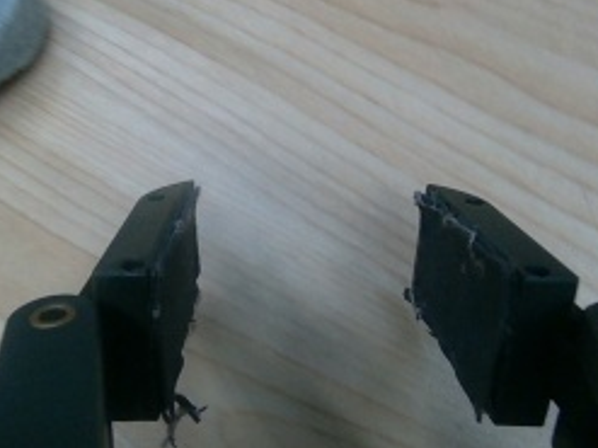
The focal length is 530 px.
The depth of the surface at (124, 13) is 15 cm.
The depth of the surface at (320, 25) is 16 cm.
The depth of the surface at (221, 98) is 14 cm.
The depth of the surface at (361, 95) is 15 cm.
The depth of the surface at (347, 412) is 11 cm.
